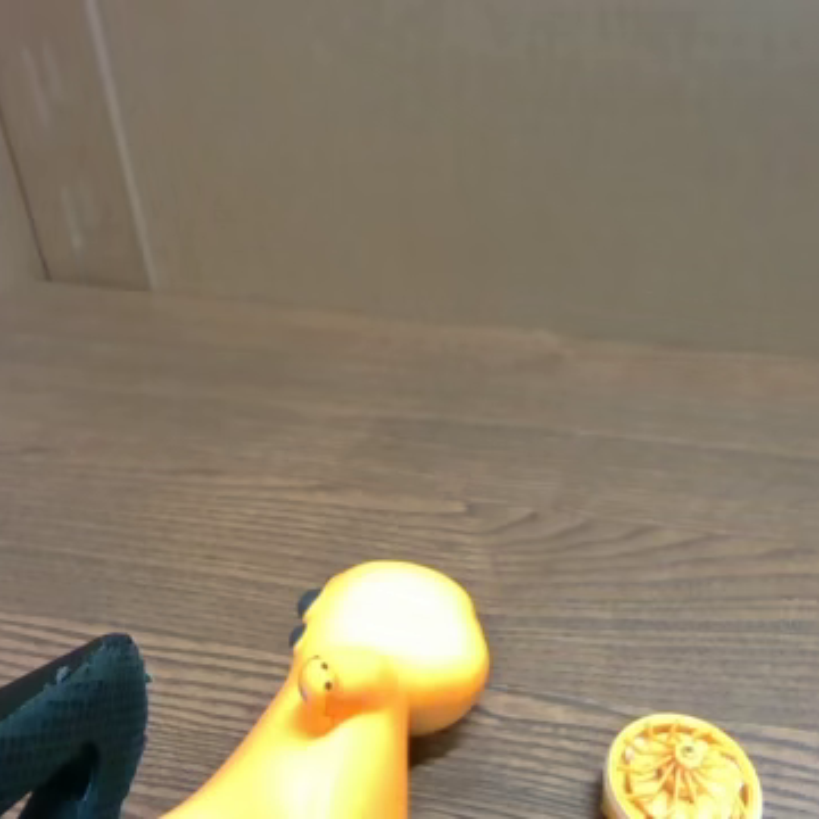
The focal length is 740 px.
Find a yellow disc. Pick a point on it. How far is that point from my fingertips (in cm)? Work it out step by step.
Where the fingertips would meet: at (503, 673), depth ≈ 9.5 cm
Yellow disc: at (676, 765), depth ≈ 24.8 cm
Forward = object depth - fingertip depth = 24.8 - 9.5 = 15.3 cm
Right of the fingertips ≈ 5.7 cm
Down from the fingertips ≈ 8.5 cm
Total distance = √(forward² + right² + down²) = √(15.3² + 5.7² + 8.5²) = 18.4 cm
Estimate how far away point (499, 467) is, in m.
0.44
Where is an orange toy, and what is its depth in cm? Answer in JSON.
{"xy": [387, 669], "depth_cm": 23.1}
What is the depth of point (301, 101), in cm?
55.6
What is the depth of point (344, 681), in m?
0.21
